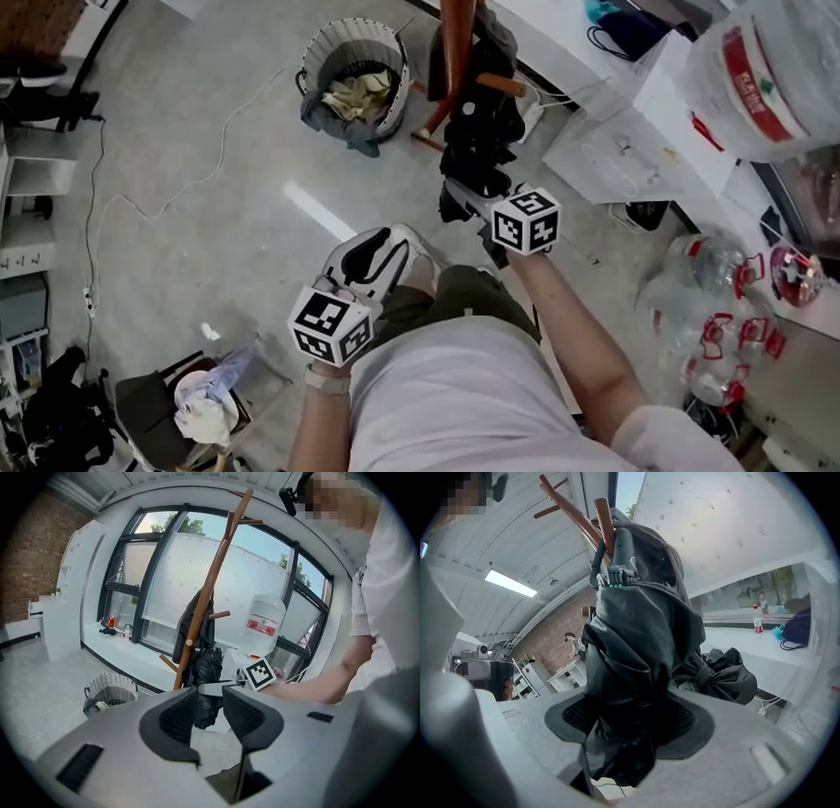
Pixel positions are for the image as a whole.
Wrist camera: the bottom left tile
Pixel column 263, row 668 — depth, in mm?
213 millimetres
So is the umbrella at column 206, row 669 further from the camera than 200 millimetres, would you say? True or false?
true
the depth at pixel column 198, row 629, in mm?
302 millimetres
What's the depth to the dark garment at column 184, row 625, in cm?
32 centimetres
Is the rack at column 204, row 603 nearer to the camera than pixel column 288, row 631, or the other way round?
the rack at column 204, row 603
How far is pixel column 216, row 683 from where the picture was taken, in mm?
225 millimetres
